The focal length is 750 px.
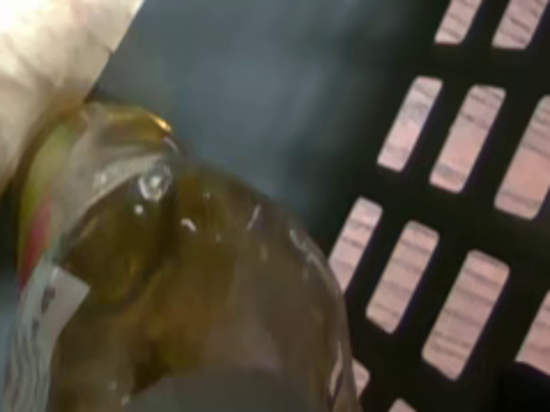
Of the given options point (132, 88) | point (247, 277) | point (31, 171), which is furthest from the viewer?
point (132, 88)

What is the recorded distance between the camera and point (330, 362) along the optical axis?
8.8 cm

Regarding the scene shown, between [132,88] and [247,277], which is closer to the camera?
[247,277]

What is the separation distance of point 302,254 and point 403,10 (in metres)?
0.142

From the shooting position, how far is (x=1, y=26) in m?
0.174

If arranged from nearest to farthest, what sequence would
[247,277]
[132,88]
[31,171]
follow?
[247,277] → [31,171] → [132,88]

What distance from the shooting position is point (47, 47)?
18.5cm

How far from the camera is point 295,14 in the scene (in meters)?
0.216

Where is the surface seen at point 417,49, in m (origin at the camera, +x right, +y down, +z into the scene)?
(0.038, -0.043, 0.214)

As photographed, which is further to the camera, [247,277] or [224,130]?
[224,130]

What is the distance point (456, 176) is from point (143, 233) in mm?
114

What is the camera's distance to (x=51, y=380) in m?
0.080

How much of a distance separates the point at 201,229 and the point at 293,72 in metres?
0.136

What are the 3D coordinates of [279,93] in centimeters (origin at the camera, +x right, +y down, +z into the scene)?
(0.1, -3.3, 21.9)

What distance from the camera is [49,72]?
0.613 ft

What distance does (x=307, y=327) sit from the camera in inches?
3.44

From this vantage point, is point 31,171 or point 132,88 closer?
point 31,171

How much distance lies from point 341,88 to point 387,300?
6.5 cm

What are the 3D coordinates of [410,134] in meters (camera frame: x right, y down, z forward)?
(0.034, -0.019, 0.205)

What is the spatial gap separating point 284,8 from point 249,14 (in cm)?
1.0

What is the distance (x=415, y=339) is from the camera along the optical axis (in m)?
0.178

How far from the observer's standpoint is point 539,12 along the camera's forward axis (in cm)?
18.1

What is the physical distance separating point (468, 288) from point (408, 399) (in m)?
0.027
